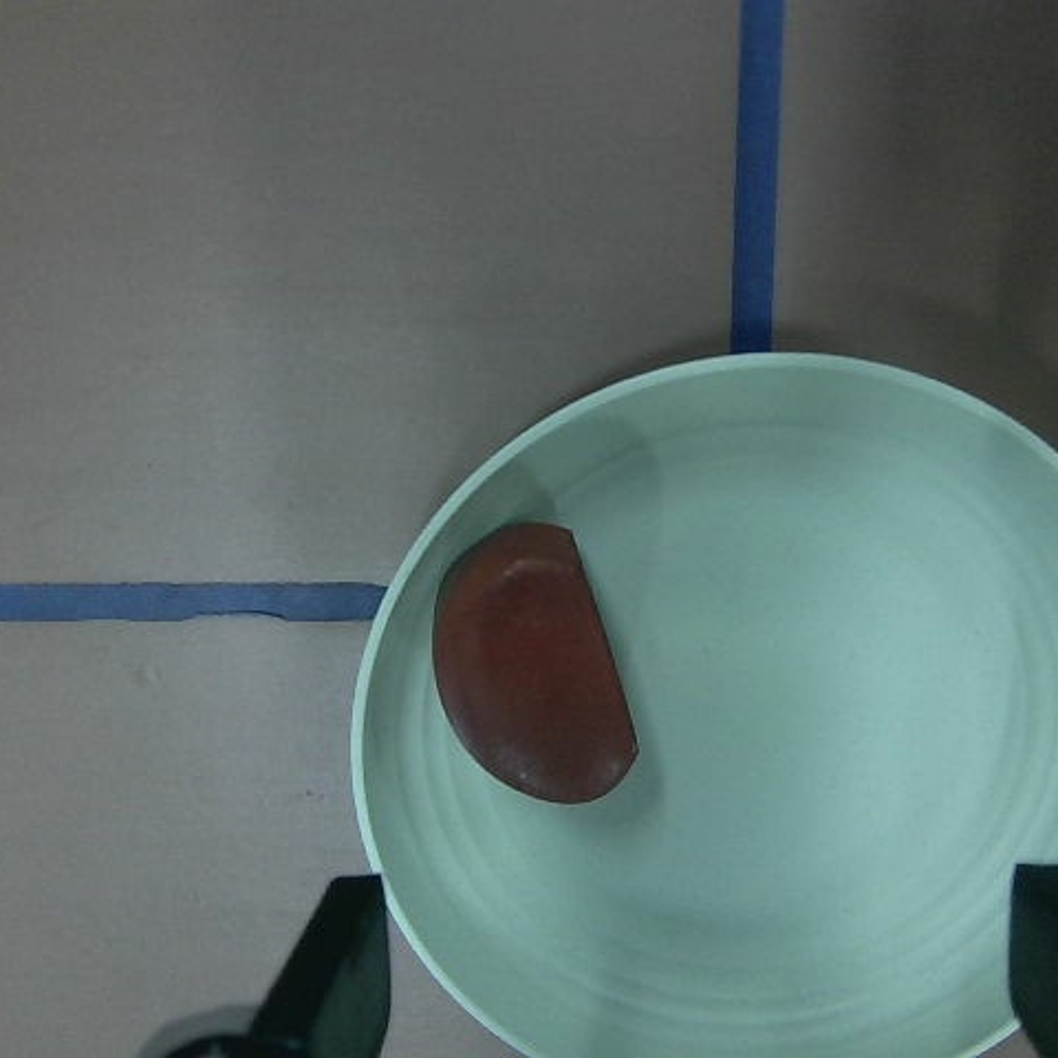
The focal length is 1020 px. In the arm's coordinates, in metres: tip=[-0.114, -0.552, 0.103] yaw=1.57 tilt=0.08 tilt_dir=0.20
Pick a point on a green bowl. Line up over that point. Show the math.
Green bowl: at (887, 629)
Spot straight below the gripper: (657, 681)
Offset right in the image ~ 0.059 m
Offset up in the image ~ 0.012 m
Image right, in the arm's axes = (cos(yaw), sin(yaw)) = (cos(1.57), sin(1.57)) = (0.001, 1.000)
Image up, in the arm's axes = (-sin(yaw), cos(yaw)) = (-1.000, 0.001)
Move = offset right * image right + offset up * image up = 0.059 * (0.001, 1.000) + 0.012 * (-1.000, 0.001) = (-0.012, 0.059) m
Target = tip + move = (-0.114, -0.552) + (-0.012, 0.059) = (-0.126, -0.493) m
Length of the move = sqrt((-0.012)**2 + 0.059**2) = 0.060 m
Already lined up (within 0.02 m)? 0.060 >= 0.02, so no
